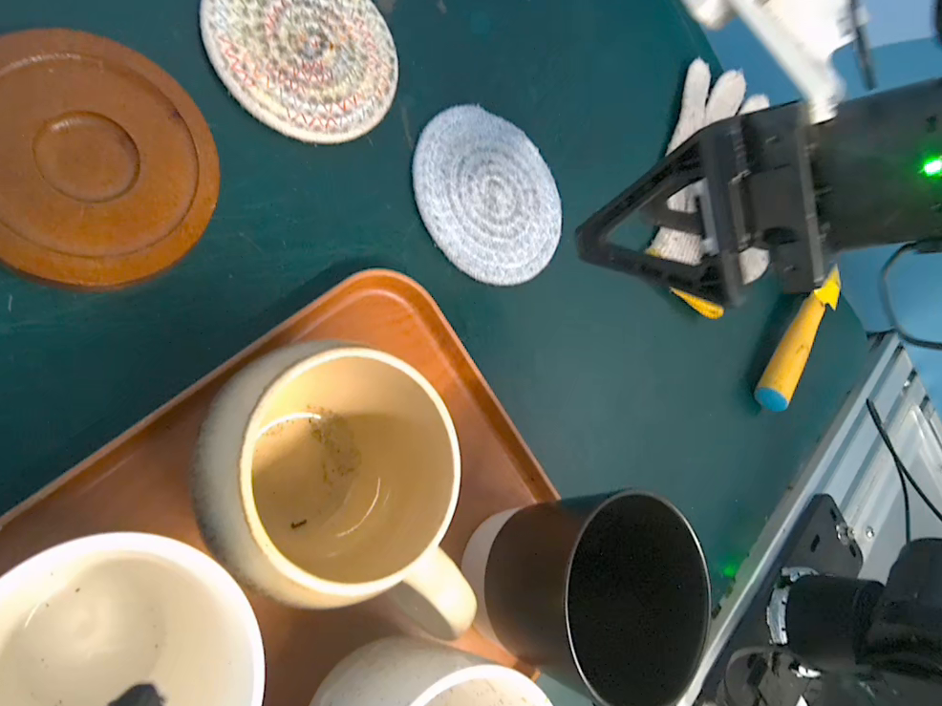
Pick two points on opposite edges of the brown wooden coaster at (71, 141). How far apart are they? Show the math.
Physical size ≈ 10.5 cm
Edges: (15, 269), (126, 47)
Apparent size = √((126 - 15)² + (269 - 47)²) = 248 px
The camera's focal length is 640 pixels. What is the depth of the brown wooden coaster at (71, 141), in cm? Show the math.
Depth = focal length × physical size / apparent size = 640 × 10.5 / 248 = 27.1 cm
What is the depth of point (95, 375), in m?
0.274
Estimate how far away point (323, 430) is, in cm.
31.1
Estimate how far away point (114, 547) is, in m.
0.180
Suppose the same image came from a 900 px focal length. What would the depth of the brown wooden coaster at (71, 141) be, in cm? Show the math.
Depth = focal length × physical size / apparent size = 900 × 10.5 / 248 = 38.1 cm
